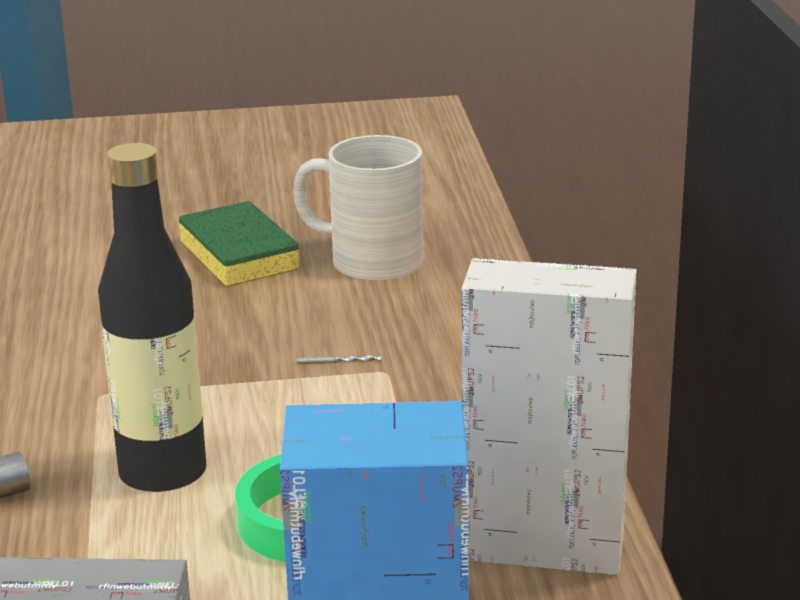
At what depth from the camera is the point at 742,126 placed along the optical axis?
1665 millimetres

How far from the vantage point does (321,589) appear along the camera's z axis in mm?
882

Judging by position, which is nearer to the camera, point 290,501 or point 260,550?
point 290,501

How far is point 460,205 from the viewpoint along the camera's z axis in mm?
1542

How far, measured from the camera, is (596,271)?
0.983 m

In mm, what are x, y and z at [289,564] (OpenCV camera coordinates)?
(-57, 136, 874)

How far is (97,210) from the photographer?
154.8 cm

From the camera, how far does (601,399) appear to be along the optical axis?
984mm

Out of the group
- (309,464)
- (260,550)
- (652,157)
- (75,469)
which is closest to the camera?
(309,464)

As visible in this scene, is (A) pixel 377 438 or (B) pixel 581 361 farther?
(B) pixel 581 361

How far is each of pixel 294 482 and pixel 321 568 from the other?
5.4 cm

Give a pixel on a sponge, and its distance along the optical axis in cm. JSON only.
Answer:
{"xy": [239, 243], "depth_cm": 141.9}

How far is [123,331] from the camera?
1077 millimetres

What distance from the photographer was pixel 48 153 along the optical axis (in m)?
1.675

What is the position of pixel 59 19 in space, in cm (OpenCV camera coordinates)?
(-56.5, -46.6, 281.8)

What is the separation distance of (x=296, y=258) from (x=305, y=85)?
229.0cm

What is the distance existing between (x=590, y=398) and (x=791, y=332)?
2.071ft

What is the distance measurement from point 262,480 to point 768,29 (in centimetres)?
72.9
